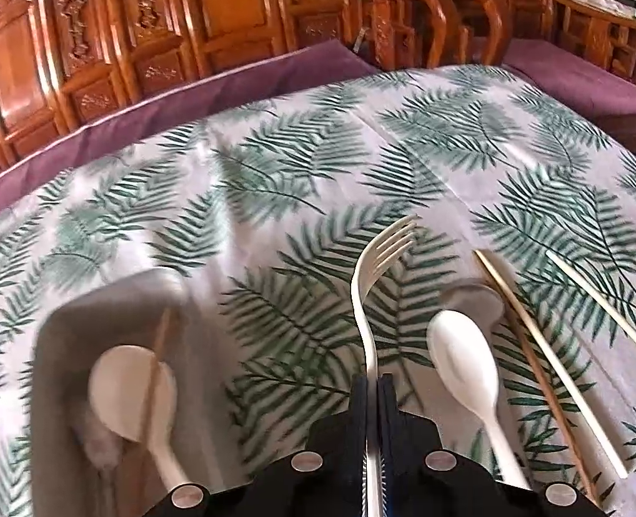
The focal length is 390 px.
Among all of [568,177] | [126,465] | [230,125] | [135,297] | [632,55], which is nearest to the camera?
[126,465]

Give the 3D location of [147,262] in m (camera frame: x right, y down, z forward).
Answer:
(-0.150, 0.001, 0.315)

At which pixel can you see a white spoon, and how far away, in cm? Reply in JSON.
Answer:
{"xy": [132, 394], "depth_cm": 20.4}

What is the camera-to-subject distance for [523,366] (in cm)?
20.8

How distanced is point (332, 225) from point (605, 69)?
1.264 meters

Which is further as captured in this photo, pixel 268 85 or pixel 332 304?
pixel 268 85

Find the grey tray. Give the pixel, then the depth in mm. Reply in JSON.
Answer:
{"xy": [60, 339], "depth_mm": 219}

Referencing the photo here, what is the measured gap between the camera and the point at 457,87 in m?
0.496

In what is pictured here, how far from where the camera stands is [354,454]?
0.262 ft

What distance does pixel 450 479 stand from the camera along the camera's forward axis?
0.066m

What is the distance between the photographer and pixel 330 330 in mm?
248

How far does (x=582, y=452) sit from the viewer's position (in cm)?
16.2

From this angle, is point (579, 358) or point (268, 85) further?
point (268, 85)

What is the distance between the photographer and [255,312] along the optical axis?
264mm

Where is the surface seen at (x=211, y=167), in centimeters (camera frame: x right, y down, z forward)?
(-12.0, -10.1, 40.8)

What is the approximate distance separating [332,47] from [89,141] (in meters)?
0.708

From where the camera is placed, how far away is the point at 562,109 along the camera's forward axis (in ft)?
1.476

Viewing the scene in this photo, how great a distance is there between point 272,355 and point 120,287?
0.366ft

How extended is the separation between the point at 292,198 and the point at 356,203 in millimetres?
59

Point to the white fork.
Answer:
[360,285]
